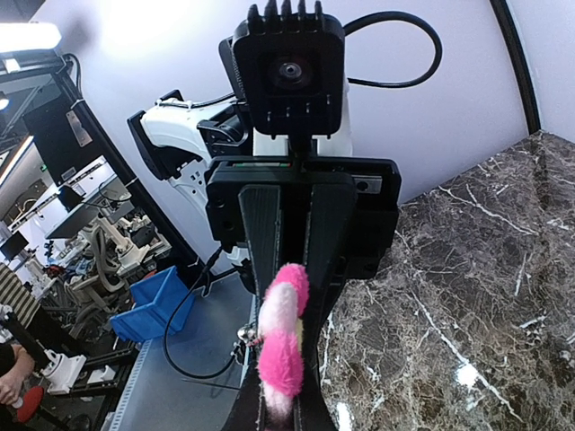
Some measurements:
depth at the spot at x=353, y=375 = 39.9 cm
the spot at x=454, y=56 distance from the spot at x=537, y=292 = 53.4 cm
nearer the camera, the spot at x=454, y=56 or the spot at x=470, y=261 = the spot at x=470, y=261
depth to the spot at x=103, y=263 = 227.7 cm
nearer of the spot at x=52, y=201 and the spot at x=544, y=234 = the spot at x=544, y=234
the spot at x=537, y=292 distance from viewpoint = 32.0 cm
